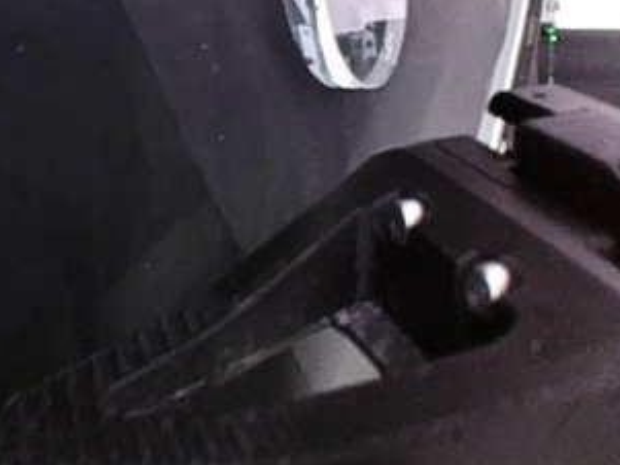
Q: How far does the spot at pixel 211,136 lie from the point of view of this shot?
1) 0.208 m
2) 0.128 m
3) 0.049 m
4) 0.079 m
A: 2)
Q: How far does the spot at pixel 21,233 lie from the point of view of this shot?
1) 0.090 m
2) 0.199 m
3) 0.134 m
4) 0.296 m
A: 1)
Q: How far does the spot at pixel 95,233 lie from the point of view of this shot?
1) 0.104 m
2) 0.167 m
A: 1)
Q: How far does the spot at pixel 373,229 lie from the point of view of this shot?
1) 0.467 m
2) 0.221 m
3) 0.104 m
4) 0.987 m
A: 3)
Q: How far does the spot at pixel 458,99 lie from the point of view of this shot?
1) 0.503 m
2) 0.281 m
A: 2)
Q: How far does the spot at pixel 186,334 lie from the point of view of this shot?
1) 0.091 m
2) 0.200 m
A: 1)
